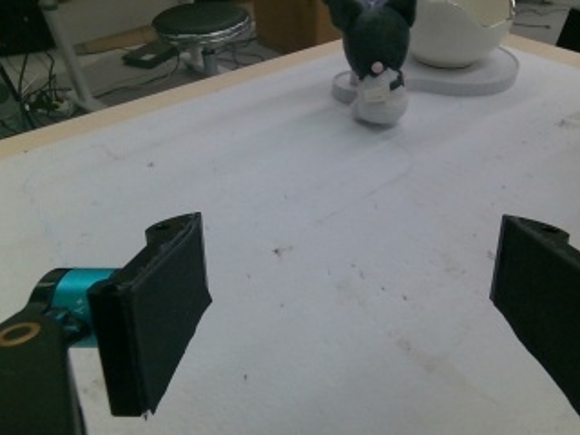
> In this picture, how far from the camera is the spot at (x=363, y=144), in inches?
Approx. 14 in
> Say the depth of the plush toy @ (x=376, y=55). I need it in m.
Approx. 0.35 m
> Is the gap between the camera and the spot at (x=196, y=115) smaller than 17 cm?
Nope
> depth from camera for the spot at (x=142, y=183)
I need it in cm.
Approx. 33 cm
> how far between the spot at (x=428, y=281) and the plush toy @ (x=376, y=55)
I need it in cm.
Approx. 21 cm
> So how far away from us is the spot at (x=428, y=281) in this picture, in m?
Approx. 0.25 m
